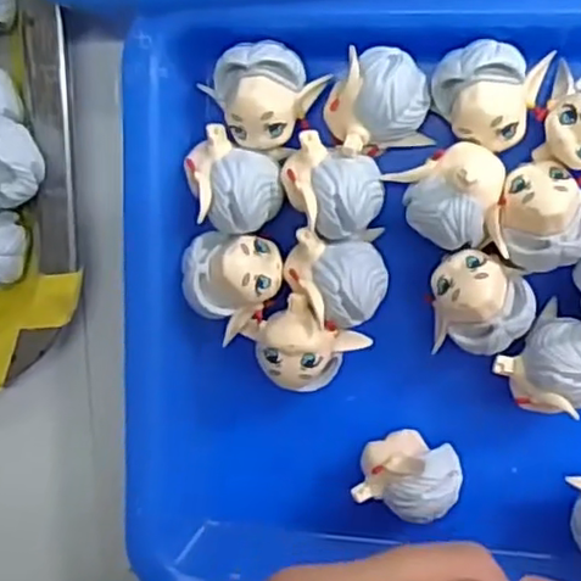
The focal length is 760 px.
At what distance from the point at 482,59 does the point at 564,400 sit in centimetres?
9.0

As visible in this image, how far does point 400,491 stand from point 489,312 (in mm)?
55

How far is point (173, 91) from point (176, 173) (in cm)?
2.2

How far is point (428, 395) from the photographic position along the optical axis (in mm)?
221

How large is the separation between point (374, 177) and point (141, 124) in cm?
6.5

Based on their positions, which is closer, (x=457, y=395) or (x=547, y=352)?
(x=547, y=352)

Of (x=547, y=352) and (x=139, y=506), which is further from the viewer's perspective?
(x=139, y=506)

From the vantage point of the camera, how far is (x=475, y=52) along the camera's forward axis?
0.19 m

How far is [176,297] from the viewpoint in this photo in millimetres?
217

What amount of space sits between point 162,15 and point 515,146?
0.328 feet

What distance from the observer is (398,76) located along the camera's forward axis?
193 millimetres

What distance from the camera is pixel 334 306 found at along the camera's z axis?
0.669ft

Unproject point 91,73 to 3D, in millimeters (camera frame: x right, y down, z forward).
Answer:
(-61, -66, 234)

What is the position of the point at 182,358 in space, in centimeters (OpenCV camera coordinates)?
(-3.1, 1.9, 22.0)

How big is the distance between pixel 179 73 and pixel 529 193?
99mm

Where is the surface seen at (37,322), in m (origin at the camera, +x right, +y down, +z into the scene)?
(-0.075, 0.009, 0.230)

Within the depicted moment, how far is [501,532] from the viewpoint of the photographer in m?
0.23

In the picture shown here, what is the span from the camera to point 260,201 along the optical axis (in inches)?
8.15

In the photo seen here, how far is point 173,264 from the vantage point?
216 mm

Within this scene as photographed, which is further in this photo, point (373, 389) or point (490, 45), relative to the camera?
point (373, 389)

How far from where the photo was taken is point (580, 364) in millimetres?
193
